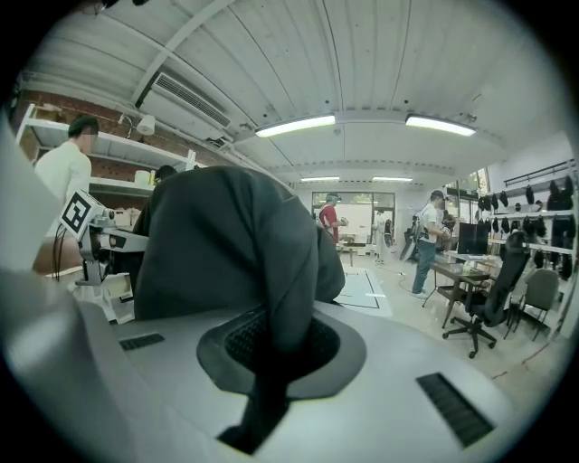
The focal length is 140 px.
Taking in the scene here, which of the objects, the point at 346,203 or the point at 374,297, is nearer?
the point at 374,297

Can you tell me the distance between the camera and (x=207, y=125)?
1.66 metres

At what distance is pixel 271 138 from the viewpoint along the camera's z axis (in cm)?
268.9

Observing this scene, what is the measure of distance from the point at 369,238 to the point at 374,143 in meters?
3.27

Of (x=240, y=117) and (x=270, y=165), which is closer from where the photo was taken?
(x=240, y=117)

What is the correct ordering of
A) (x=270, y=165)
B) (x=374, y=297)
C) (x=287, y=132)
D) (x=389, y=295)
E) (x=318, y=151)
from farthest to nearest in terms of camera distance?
(x=270, y=165), (x=318, y=151), (x=287, y=132), (x=389, y=295), (x=374, y=297)

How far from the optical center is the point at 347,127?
2.10 metres

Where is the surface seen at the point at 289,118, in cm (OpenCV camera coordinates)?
(1.3, -195.7, 199.9)

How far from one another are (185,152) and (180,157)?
0.91 meters

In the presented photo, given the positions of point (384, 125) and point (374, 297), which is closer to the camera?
point (374, 297)

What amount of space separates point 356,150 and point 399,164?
4.789 ft

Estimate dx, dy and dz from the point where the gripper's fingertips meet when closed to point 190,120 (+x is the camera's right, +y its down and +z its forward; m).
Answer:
(-1.494, -1.714, 1.363)

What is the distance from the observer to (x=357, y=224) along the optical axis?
472.4 cm

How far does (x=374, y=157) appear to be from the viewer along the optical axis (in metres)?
3.05

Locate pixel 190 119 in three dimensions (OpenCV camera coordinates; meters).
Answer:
(-1.490, -1.662, 1.452)

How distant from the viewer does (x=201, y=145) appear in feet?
6.96

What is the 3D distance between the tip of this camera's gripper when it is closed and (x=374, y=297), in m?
0.64

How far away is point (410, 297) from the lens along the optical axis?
5.528 feet

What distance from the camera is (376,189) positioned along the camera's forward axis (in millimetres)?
4225

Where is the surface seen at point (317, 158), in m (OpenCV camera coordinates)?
(0.789, -2.018, 3.577)

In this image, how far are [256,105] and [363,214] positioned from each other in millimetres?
4587

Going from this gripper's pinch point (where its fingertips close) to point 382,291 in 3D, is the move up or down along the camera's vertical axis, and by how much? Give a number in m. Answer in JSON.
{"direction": "down", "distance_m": 0.254}

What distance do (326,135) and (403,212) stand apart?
12.246 feet

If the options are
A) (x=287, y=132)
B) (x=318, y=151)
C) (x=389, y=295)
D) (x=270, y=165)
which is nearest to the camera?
(x=389, y=295)

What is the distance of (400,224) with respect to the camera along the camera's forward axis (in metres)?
3.93

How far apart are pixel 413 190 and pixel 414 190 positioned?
0.03 metres

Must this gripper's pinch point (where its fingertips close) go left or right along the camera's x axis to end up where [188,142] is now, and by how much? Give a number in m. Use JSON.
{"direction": "left", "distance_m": 1.831}
